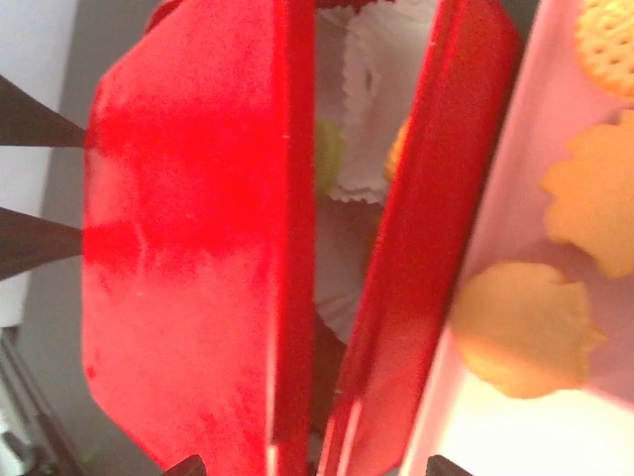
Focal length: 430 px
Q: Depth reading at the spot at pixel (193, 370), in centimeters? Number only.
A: 14.0
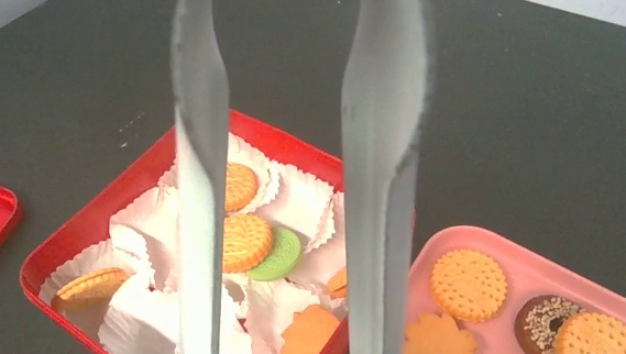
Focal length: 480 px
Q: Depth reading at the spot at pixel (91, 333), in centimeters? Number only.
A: 27.7
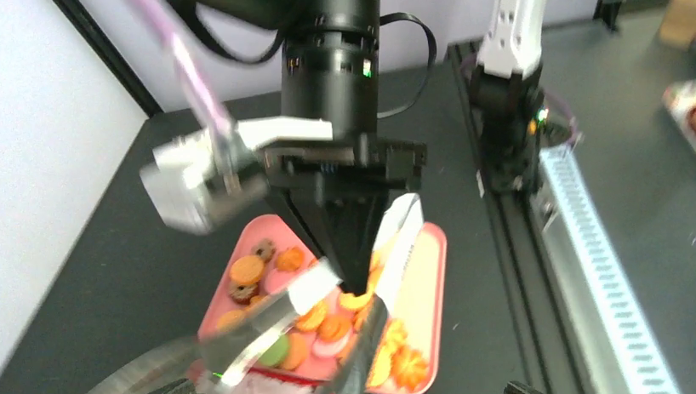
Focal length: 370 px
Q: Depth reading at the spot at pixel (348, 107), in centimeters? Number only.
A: 19.4
